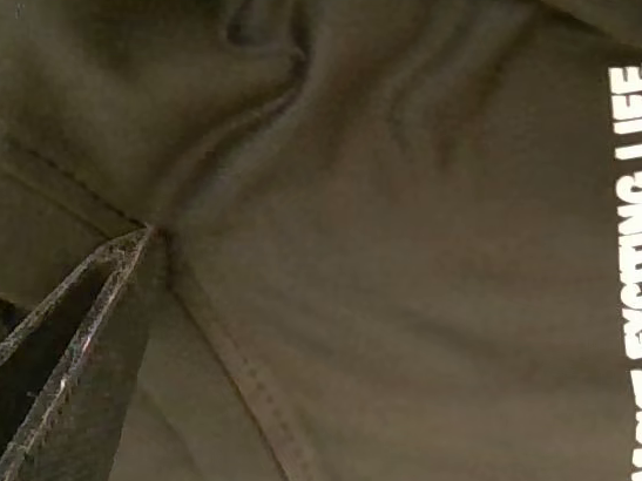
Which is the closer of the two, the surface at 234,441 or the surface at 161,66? surface at 161,66
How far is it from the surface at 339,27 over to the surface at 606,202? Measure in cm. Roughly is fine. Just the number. 6
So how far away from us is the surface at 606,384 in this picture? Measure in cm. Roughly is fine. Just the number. 14
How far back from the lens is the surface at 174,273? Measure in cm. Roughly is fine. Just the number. 13
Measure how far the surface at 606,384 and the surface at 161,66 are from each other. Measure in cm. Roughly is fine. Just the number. 10
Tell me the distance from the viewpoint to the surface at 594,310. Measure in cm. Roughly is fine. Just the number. 14
